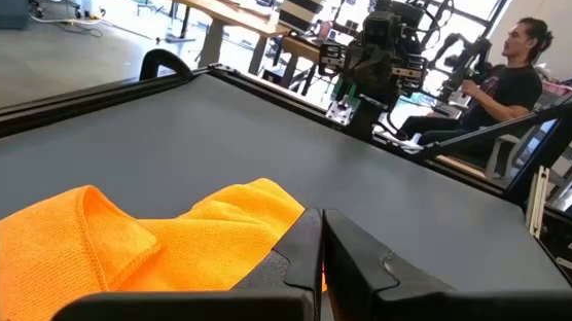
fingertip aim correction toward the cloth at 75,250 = 14.4 cm left; 6.4 cm down
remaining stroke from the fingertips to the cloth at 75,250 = 7.8 cm
